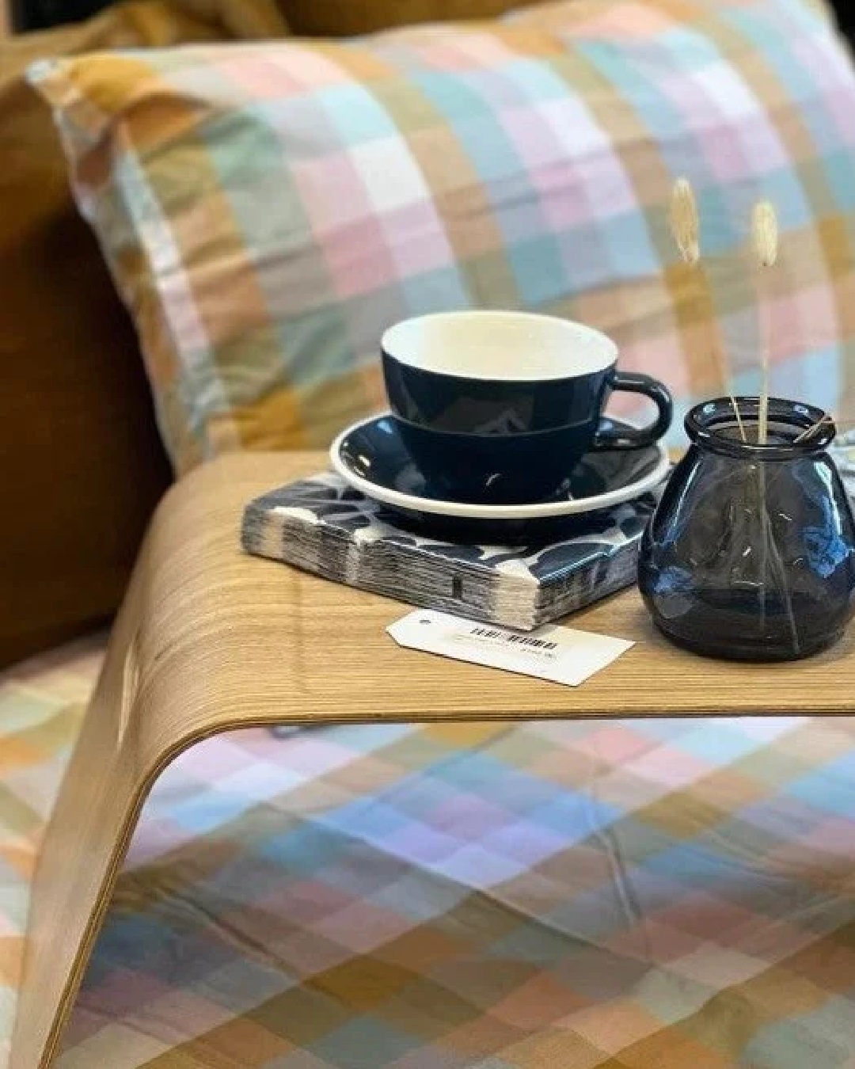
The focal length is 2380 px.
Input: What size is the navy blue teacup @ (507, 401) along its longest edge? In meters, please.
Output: 0.125 meters
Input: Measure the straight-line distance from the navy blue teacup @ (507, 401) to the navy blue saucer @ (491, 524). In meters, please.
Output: 0.055 meters
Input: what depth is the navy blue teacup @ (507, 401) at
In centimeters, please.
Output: 102.6 centimeters
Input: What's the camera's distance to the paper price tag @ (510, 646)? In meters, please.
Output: 0.985 meters
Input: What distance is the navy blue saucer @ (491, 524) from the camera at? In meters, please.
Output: 1.039 meters
